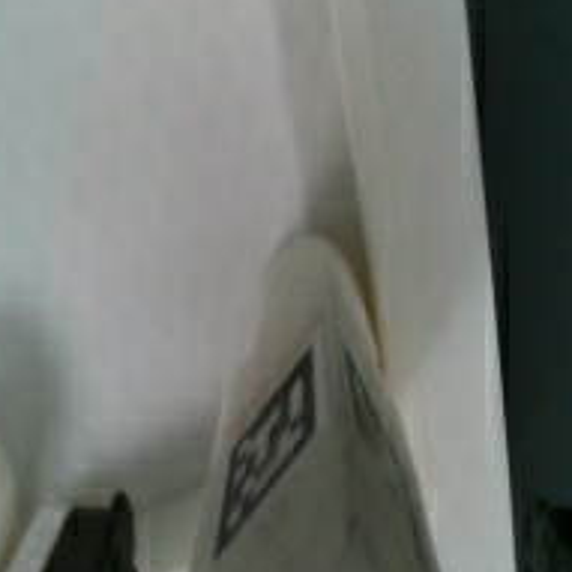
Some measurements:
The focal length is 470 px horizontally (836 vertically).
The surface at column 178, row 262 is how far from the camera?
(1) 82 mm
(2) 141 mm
(2)
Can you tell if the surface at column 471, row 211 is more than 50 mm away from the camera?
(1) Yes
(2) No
(1)
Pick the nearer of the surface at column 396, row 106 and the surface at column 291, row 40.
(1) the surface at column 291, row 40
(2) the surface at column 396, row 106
(2)
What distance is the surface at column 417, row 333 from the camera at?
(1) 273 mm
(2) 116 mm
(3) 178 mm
(2)
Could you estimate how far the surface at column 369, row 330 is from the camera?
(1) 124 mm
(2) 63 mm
(1)
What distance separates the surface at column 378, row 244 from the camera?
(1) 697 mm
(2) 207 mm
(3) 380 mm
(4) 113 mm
(4)
